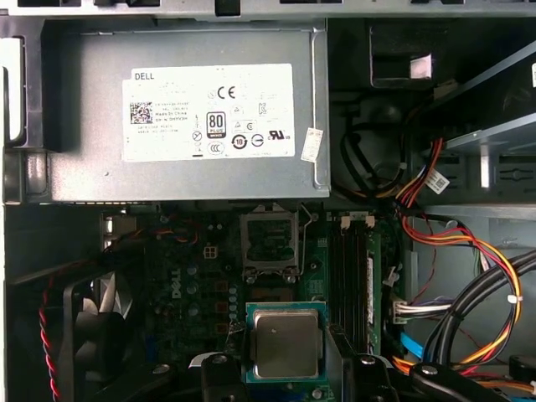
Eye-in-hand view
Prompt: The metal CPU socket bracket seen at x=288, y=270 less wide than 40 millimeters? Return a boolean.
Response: false

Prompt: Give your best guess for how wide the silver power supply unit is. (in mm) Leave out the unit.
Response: 80

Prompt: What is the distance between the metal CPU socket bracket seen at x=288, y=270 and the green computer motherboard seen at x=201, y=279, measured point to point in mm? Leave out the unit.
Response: 77

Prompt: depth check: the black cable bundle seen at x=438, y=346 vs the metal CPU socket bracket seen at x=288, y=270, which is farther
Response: metal CPU socket bracket

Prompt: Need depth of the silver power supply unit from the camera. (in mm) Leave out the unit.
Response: 151

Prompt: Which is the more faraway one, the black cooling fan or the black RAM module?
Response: black RAM module

